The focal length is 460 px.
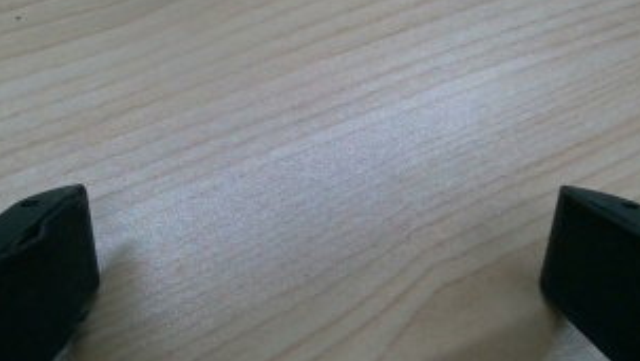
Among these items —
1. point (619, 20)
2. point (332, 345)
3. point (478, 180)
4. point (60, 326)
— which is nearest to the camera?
point (60, 326)

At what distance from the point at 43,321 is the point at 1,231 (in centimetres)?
1.5

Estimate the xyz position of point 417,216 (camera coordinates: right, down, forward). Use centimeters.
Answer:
(2.2, 0.8, 10.7)

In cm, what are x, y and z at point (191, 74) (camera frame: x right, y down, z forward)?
(-3.4, -2.8, 11.8)

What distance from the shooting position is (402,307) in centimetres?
9.7

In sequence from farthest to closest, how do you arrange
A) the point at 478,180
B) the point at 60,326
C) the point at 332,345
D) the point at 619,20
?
the point at 619,20
the point at 478,180
the point at 332,345
the point at 60,326

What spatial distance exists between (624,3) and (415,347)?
0.398 feet

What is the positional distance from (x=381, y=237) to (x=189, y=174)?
0.152 feet

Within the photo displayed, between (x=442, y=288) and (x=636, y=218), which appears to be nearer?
(x=636, y=218)

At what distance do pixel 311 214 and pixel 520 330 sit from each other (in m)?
0.049

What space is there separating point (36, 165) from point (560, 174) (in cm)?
12.5

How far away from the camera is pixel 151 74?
117 millimetres

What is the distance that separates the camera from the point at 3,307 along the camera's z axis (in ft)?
0.187

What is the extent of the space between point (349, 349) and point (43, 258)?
2.32 inches

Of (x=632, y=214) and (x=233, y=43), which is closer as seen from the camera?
(x=632, y=214)

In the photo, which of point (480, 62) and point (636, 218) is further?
point (480, 62)

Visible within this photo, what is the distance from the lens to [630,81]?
131mm

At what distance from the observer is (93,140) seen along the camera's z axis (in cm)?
10.7

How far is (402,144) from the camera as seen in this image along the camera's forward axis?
0.376 ft

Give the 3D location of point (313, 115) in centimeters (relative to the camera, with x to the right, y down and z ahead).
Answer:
(-0.2, -1.7, 11.6)

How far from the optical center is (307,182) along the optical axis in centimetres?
10.8

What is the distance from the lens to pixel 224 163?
4.24 inches

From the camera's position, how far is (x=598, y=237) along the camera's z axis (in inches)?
3.11
